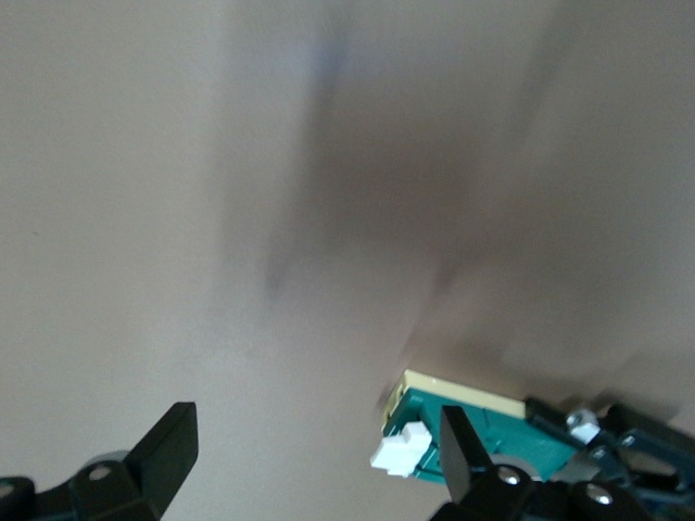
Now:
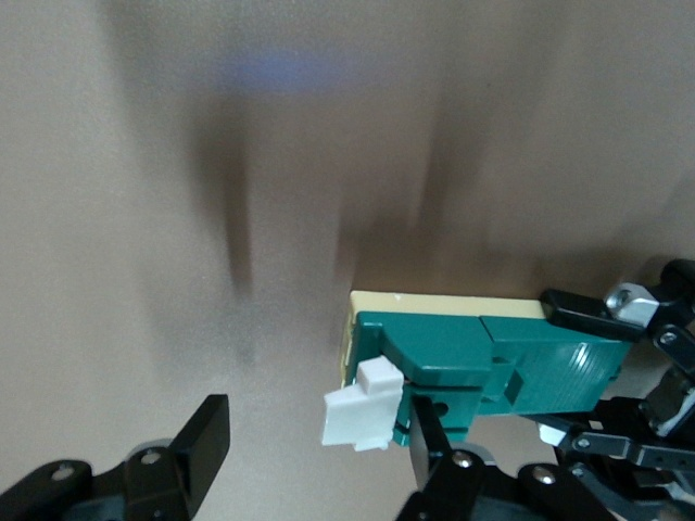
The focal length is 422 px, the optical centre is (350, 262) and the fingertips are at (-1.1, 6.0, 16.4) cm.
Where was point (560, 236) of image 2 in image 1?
[549, 367]
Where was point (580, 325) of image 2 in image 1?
[546, 429]
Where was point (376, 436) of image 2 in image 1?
[403, 469]
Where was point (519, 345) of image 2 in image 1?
[504, 433]
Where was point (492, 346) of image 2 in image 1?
[486, 430]
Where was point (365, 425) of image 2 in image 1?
[400, 461]
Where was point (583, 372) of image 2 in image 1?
[540, 460]
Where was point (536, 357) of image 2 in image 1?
[513, 444]
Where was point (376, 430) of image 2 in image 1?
[405, 465]
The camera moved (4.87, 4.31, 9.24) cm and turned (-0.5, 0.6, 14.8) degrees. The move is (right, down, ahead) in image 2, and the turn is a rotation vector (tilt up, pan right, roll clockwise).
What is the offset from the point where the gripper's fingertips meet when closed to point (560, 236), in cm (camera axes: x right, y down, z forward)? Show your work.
Same point in image 1: (549, 367)
Lens distortion: small
Corrected for the turn = (549, 367) rotated by (0.5, -0.6, -14.8) degrees = (563, 309)
Shift in y = 309 - 236 = 73 px
Pixels from centre = 309 - 262 = 47 px
Depth = (focal length * move down - pixels from centre * move ahead) / shift = (422 * 4.31 - 47 * 9.24) / 73 = (1818.82 - 434.28) / 73 = 1384.54 / 73 = 19.0 cm
Right of the camera = (x - centre x) * depth / focal length = (560 - 350) * 19.0 / 422 = 9.5 cm
Down from the camera = (y - centre y) * depth / focal length = (236 - 262) * 19.0 / 422 = -1.2 cm
Offset = (right, down, depth) - fingertips = (9.5, -1.2, 19.0) - (-1.1, 6.0, 16.4) = (10.6, -7.2, 2.6) cm
Between the fingers? no
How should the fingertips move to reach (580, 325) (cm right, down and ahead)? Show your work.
Same point in image 1: (546, 429)
Lens distortion: too large to triangulate
Estimated depth: about 17.4 cm
Right of the camera = (x - centre x) * depth / focal length = (580 - 350) * 17.4 / 422 = 9.5 cm
Down from the camera = (y - centre y) * depth / focal length = (325 - 262) * 17.4 / 422 = 2.6 cm
Offset = (right, down, depth) - fingertips = (9.5, 2.6, 17.4) - (-1.1, 6.0, 16.4) = (10.6, -3.4, 1.0) cm
Between the fingers? no
